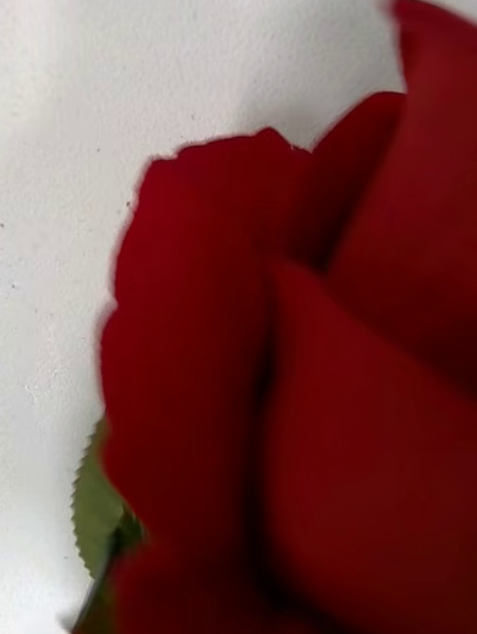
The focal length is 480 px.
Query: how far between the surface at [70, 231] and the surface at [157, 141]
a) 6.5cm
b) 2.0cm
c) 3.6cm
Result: b
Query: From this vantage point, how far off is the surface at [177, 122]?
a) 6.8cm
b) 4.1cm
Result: a
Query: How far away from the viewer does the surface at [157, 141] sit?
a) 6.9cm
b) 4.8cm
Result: a
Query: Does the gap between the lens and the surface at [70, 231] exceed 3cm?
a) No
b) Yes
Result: b
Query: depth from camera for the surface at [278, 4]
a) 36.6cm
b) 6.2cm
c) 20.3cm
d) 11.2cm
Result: b
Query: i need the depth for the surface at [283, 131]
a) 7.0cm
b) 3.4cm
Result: a
